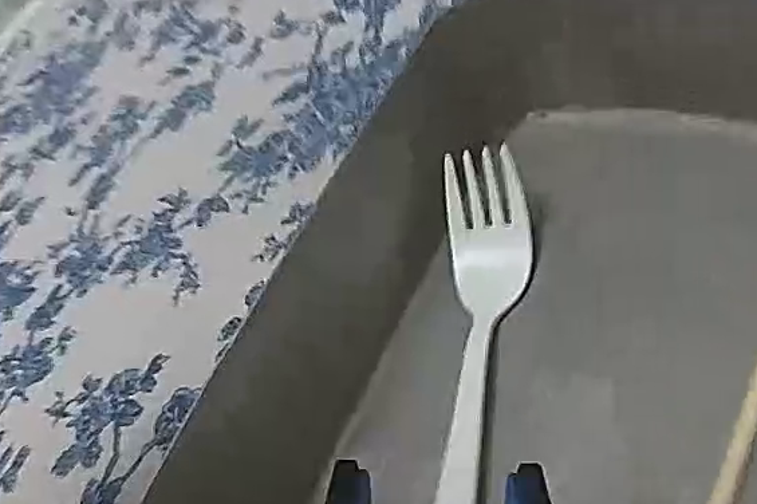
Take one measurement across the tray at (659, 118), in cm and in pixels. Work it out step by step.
Real size ≈ 11.9 cm
Edge pixels: (303, 228), (716, 466)
Size in pixels = √((716 - 303)² + (466 - 228)²) = 477 px
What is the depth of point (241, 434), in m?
0.196
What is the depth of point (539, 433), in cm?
20.9
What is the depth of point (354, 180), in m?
0.219
